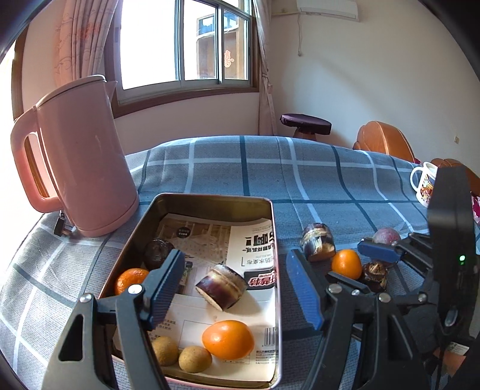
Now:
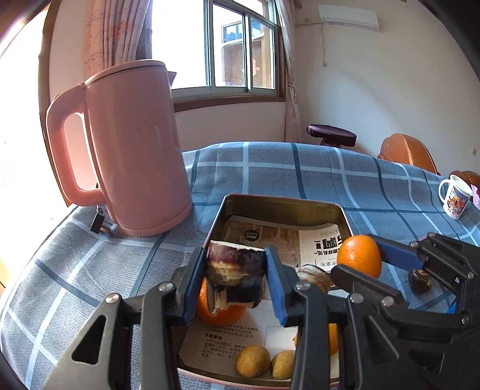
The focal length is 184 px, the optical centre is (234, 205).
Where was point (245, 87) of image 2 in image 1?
[216, 79]
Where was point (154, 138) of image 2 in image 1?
[94, 148]
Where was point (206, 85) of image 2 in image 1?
[176, 80]
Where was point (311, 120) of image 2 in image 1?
[286, 109]
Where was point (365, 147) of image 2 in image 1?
[342, 135]
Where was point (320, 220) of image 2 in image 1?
[254, 215]
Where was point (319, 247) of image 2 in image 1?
[249, 243]
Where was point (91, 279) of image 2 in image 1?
[54, 277]
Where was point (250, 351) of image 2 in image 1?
[158, 341]
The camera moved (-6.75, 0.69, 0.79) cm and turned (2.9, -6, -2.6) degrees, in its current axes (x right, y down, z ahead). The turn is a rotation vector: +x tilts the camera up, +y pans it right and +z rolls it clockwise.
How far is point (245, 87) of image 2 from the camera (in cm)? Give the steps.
Match in image 1: (216, 79)
Lens distortion: too large to triangulate
Depth ≈ 151.9 cm
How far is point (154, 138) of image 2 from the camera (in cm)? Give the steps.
Match in image 1: (94, 148)
Lens distortion: too large to triangulate
Depth ≈ 20.1 cm
